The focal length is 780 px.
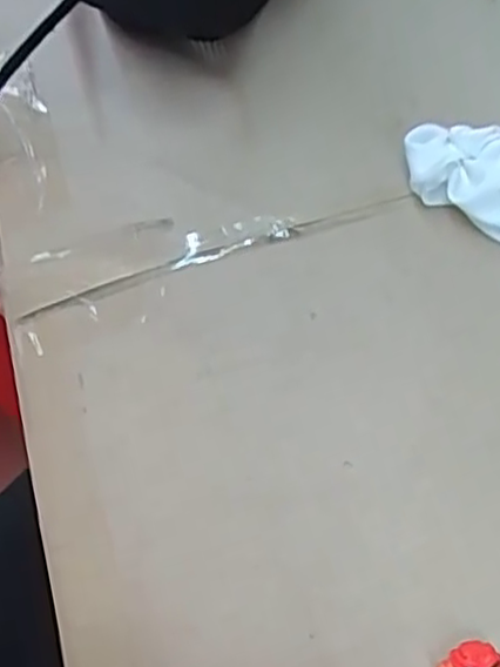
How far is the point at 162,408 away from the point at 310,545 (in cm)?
8.3

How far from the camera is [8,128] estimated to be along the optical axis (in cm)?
40.6

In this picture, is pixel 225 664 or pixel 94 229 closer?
pixel 225 664

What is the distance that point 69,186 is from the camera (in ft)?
1.259

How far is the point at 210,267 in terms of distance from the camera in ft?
1.123

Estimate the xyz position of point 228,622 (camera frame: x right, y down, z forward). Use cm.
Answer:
(-0.7, 9.8, 25.8)

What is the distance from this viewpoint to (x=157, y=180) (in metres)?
0.374

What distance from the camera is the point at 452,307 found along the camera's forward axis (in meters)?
0.315

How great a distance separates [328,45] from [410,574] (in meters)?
0.277

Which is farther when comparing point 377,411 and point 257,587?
point 377,411

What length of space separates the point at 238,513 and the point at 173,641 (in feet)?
0.161

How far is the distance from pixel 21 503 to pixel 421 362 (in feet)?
0.892

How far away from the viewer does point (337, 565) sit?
0.854 feet

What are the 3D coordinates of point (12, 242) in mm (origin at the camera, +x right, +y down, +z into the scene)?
(-107, -40, 371)

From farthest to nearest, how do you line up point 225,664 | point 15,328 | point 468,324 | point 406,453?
point 15,328 > point 468,324 > point 406,453 > point 225,664

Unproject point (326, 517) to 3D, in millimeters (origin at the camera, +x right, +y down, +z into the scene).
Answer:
(27, 66, 272)

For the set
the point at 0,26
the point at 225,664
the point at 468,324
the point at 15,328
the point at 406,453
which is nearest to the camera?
the point at 225,664

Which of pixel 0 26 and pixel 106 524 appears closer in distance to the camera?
pixel 106 524

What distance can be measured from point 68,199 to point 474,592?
0.253 metres

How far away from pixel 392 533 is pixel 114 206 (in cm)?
19.8

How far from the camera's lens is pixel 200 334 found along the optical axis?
12.77 inches

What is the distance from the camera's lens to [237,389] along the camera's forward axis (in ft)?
1.009

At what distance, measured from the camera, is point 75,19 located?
39.4 centimetres
